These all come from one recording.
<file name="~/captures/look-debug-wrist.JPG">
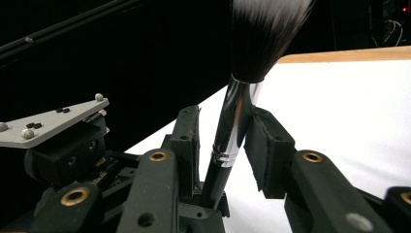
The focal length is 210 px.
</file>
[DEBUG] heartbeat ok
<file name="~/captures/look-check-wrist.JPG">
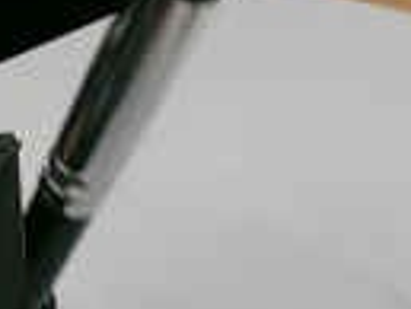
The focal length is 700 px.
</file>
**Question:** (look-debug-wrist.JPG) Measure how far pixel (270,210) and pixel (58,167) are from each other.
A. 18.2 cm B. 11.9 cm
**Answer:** A

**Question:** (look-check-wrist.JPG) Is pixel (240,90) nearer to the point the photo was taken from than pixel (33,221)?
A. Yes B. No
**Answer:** B

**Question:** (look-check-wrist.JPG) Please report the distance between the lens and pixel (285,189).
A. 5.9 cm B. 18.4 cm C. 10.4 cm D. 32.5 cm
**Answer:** D

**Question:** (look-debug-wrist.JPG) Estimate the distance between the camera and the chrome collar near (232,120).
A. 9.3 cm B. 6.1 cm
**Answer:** A

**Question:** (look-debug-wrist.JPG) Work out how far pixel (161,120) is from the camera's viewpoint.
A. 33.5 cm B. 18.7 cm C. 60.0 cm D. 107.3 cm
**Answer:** D

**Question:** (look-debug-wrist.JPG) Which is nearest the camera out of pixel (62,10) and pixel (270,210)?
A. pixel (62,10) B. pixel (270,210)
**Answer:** B

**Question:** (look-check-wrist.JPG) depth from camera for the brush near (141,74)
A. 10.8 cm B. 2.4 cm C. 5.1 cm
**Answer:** A

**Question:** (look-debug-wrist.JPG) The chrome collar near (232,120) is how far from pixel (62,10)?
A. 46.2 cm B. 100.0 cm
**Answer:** B

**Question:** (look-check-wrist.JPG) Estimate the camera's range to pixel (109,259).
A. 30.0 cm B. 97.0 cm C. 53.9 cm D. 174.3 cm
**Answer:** A

